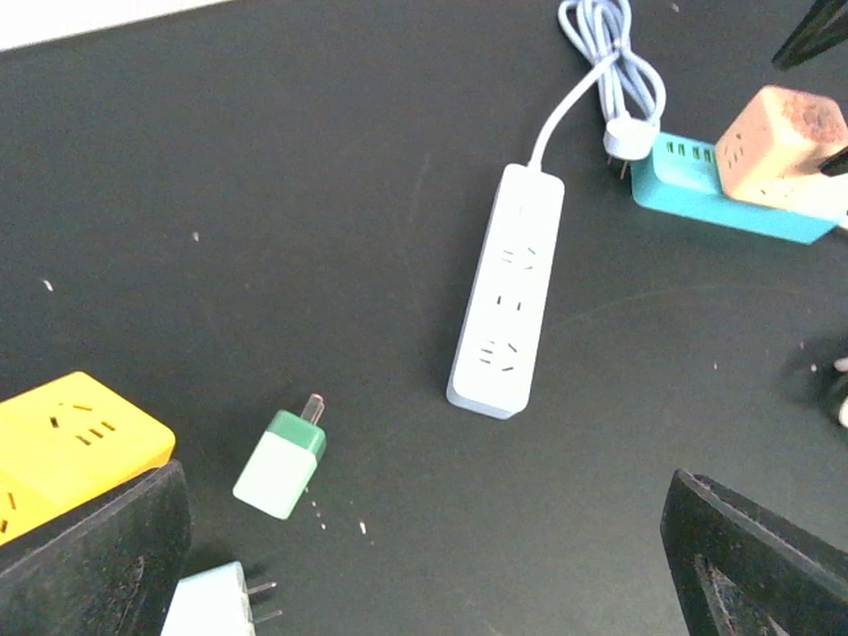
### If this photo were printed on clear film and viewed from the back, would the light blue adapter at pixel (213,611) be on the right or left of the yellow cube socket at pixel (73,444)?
left

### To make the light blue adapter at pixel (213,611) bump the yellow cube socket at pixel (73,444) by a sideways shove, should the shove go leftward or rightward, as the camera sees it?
leftward

